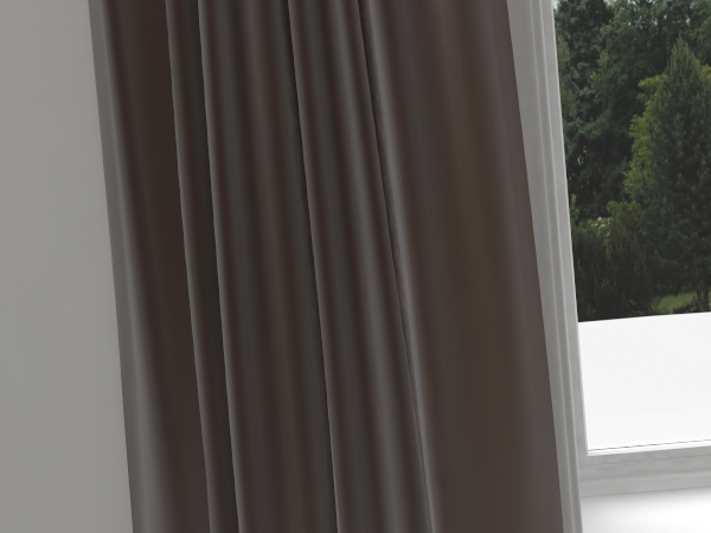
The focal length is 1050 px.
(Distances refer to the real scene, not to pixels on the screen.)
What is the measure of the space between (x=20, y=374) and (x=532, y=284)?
2.17 feet

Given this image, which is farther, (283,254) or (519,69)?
(519,69)

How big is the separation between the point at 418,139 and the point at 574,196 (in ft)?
1.83

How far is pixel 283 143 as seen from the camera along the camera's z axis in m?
1.17

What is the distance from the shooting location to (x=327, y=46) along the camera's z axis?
1179mm

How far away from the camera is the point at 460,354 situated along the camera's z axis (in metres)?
1.18

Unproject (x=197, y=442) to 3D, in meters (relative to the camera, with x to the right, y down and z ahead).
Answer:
(-0.19, 0.21, 1.24)

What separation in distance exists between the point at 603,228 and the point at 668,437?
1.16 ft

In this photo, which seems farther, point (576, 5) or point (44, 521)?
point (576, 5)

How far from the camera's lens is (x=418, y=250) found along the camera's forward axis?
1.16m

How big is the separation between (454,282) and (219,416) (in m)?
0.31

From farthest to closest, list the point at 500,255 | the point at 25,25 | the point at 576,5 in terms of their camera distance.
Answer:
the point at 576,5
the point at 25,25
the point at 500,255

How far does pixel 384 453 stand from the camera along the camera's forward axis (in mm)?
1206

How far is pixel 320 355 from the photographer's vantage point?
1.22 metres

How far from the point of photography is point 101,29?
1237mm

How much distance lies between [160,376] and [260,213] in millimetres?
221

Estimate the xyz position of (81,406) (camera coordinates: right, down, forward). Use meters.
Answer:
(-0.35, 0.18, 1.34)

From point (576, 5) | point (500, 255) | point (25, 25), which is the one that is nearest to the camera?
point (500, 255)

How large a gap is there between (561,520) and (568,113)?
2.24 ft

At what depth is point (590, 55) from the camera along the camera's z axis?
63.9 inches

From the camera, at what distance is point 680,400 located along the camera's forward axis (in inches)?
65.8

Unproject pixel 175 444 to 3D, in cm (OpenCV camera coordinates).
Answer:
(-21, 21, 122)

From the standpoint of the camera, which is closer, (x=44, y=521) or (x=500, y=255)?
(x=500, y=255)
